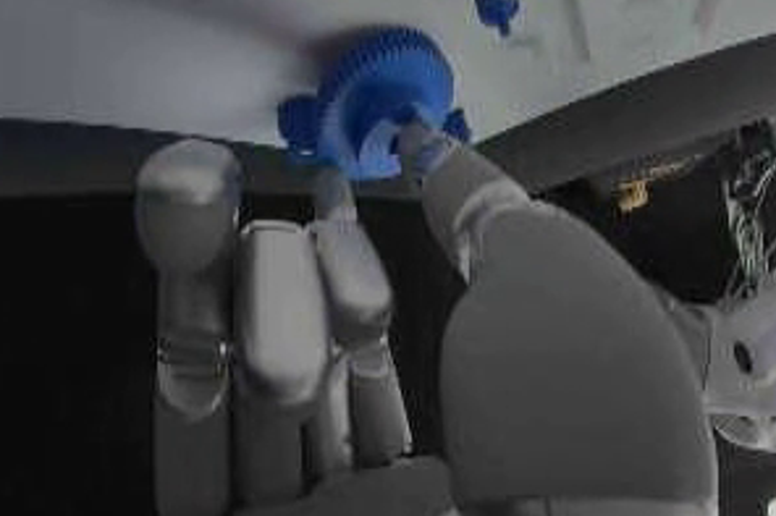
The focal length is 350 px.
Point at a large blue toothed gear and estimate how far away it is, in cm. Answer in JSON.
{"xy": [394, 77], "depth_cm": 12.8}
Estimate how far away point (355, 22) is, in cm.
11.3
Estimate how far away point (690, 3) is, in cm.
11.6
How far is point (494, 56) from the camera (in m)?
0.15
